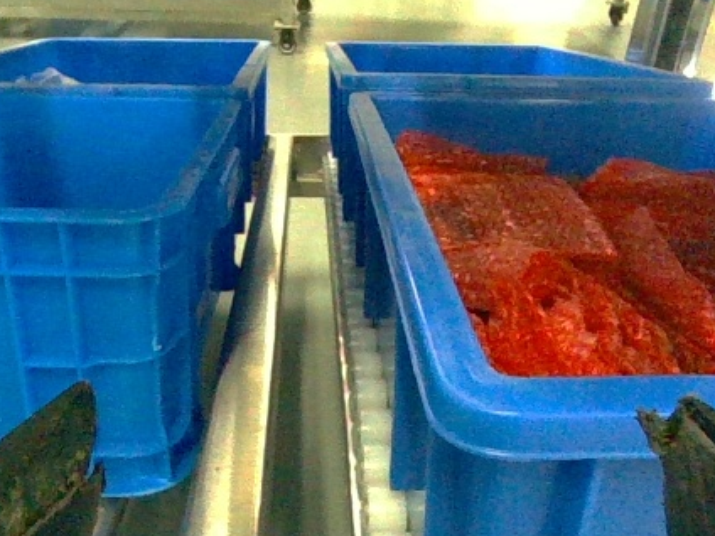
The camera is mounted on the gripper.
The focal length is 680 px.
pixel (31, 149) observed depth ... 0.598 m
farther from viewpoint pixel (673, 447) vs pixel (204, 63) ... pixel (204, 63)
nearest to cam (pixel (705, 531)|pixel (5, 322)) ... pixel (705, 531)
dist pixel (31, 149) to pixel (673, 447) ... 0.619 m
